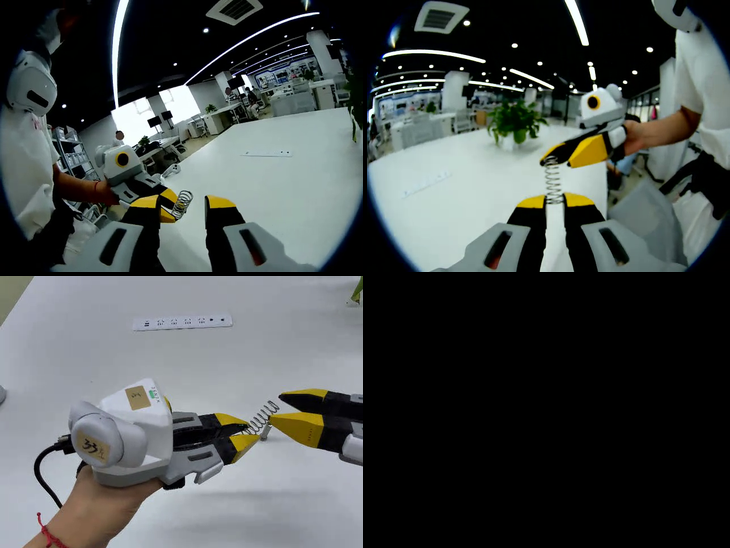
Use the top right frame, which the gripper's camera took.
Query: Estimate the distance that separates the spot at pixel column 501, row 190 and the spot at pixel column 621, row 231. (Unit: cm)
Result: 40.0 centimeters
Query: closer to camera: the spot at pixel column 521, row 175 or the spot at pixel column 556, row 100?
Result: The spot at pixel column 521, row 175
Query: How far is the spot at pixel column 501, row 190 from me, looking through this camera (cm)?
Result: 35.9 centimeters
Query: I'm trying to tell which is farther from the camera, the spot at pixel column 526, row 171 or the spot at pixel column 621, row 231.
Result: The spot at pixel column 526, row 171
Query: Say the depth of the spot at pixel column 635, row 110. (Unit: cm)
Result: 464.2 centimeters
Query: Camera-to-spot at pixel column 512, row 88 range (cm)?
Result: 541.2 centimeters
